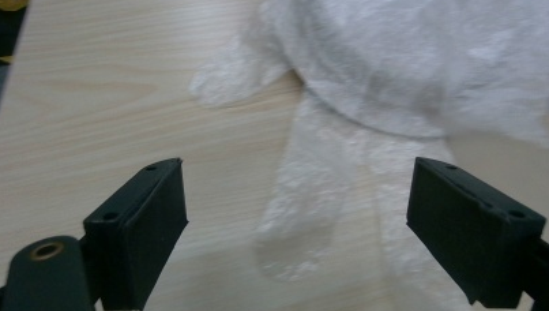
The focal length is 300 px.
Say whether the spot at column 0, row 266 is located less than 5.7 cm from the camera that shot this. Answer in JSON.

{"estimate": false}

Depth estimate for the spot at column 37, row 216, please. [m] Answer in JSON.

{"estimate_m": 0.135}

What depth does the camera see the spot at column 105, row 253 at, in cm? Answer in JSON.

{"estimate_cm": 6.2}

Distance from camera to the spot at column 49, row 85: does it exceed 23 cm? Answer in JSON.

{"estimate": false}

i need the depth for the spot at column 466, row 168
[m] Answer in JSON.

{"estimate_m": 0.162}

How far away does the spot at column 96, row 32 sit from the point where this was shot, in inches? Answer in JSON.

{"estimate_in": 8.0}

